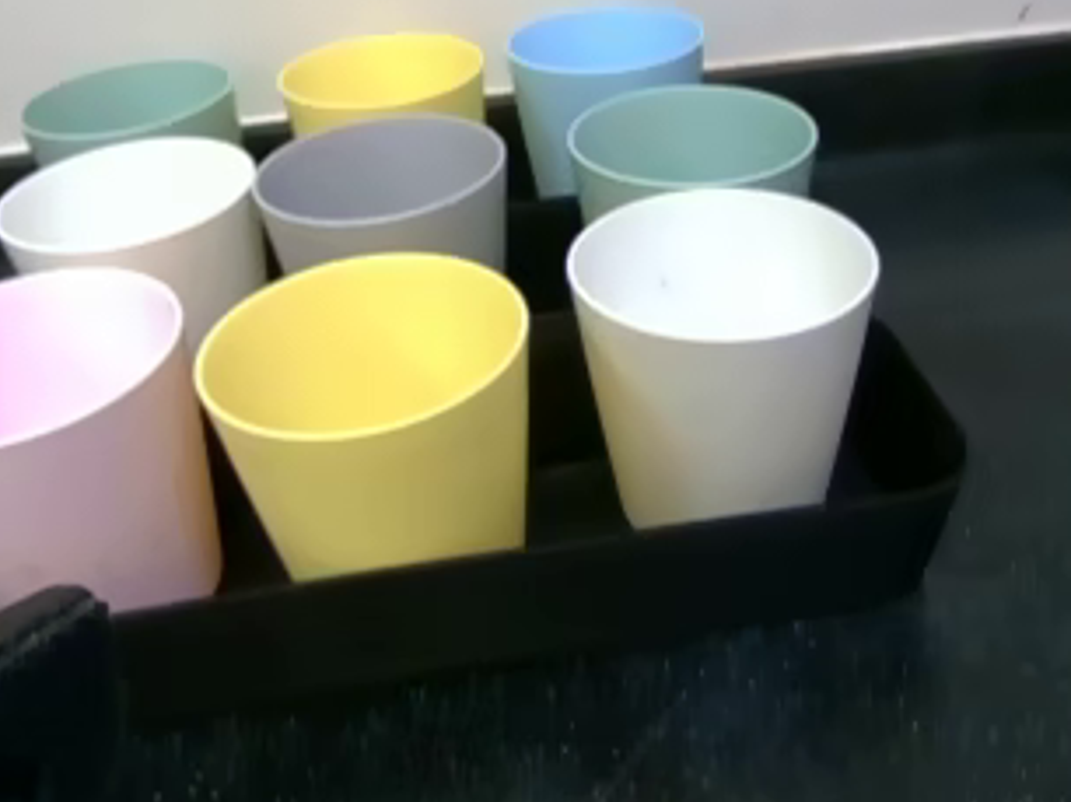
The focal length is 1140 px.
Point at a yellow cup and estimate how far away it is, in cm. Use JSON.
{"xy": [358, 376], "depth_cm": 28.7}
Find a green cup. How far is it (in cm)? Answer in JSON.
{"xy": [670, 138], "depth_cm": 37.2}
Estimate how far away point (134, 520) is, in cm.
26.1
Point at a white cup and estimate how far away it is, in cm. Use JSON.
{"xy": [726, 274], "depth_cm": 30.6}
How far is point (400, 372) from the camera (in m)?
0.291
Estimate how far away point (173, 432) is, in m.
0.264
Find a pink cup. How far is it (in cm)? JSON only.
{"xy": [15, 401], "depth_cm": 28.2}
